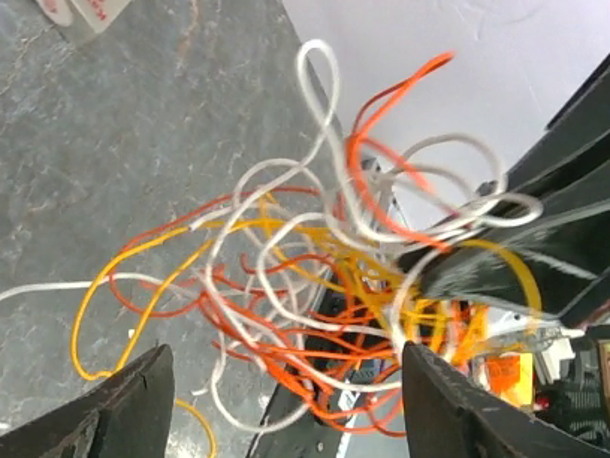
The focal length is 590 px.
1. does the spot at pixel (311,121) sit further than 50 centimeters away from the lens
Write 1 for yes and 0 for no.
1
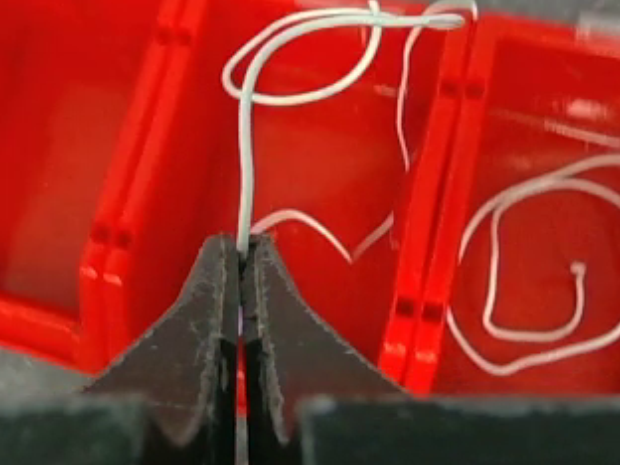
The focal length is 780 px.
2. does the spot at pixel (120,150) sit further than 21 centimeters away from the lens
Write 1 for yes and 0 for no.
1
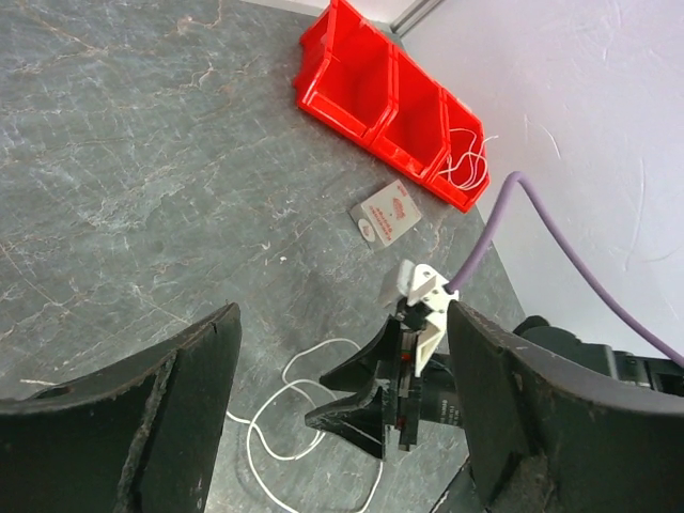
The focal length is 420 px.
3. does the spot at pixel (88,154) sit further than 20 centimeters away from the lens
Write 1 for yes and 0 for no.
1
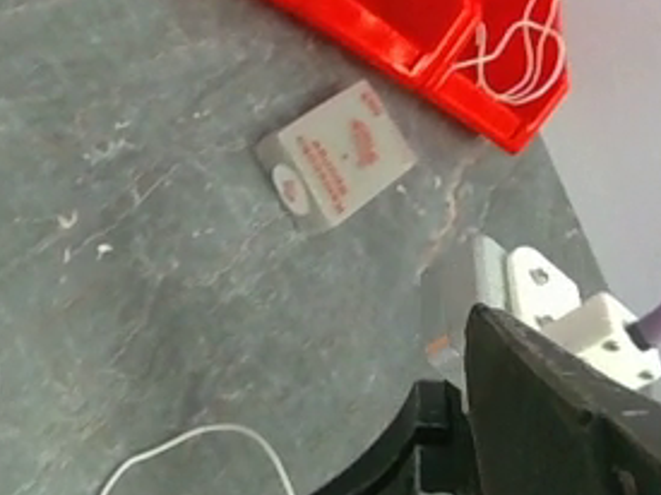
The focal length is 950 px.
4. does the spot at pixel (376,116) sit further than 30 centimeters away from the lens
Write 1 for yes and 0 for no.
1
